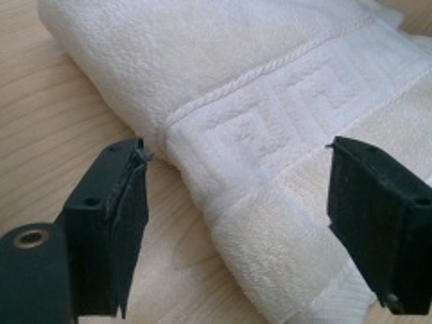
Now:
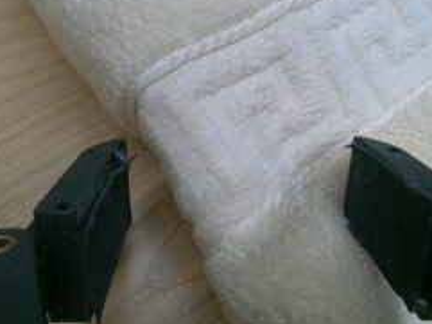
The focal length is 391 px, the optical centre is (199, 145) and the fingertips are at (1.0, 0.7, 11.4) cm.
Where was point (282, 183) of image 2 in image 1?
[260, 183]
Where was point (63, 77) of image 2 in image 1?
[107, 124]
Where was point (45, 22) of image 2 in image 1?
[98, 86]
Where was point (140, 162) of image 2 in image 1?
[161, 184]
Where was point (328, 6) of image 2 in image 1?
[286, 71]
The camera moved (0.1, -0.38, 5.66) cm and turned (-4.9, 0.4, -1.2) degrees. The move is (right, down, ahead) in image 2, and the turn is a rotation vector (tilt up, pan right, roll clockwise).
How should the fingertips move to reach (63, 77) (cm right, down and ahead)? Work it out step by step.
Match in image 1: (107, 124)
Lens distortion: small
Corrected for the turn = (107, 124) rotated by (4.9, -0.4, 1.2) degrees = (104, 88)
Parallax in x = 104 - 63 = 41 px
Pixels from centre = 104 - 199 = -95 px
Depth = (focal length * move right - pixels from centre * move ahead) / parallax = (391 * 0.1 - (-95) * 5.66) / 41 = (39.1 - (-537.7)) / 41 = 576.8 / 41 = 14.1 cm
Right of the camera = (x - centre x) * depth / focal length = (63 - 199) * 14.1 / 391 = -4.9 cm
Down from the camera = (y - centre y) * depth / focal length = (77 - 145) * 14.1 / 391 = -2.5 cm
Offset = (right, down, depth) - fingertips = (-4.9, -2.5, 14.1) - (1.0, 0.7, 11.4) = (-5.9, -3.2, 2.7) cm
If I closed now, would that point be between the fingertips? no
